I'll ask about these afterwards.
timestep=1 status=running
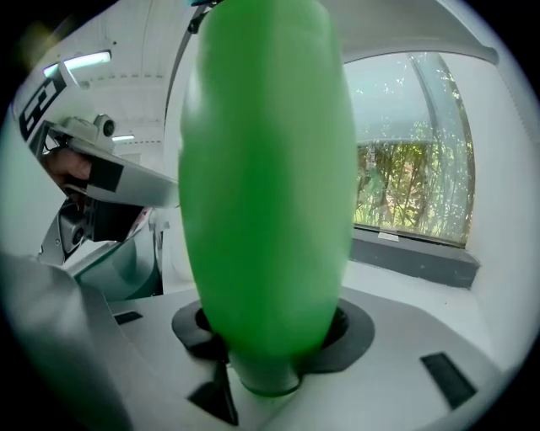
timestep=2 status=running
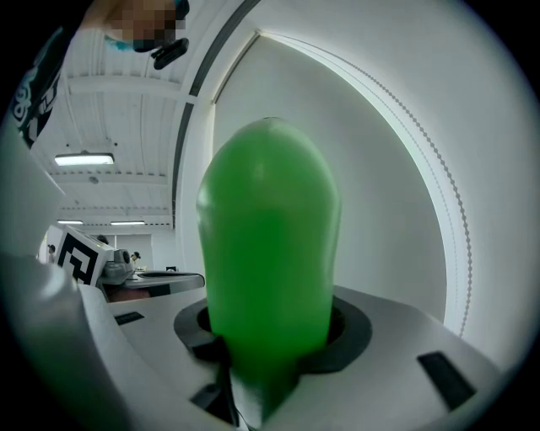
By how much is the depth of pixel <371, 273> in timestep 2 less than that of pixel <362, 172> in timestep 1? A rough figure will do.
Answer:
167 mm.
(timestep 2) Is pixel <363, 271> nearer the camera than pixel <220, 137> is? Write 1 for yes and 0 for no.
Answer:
1
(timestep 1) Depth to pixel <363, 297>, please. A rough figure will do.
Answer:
Roughly 141 mm.
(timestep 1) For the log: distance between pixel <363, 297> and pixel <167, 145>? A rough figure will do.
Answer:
Roughly 803 mm.
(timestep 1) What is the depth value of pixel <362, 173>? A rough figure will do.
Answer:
Roughly 299 mm.
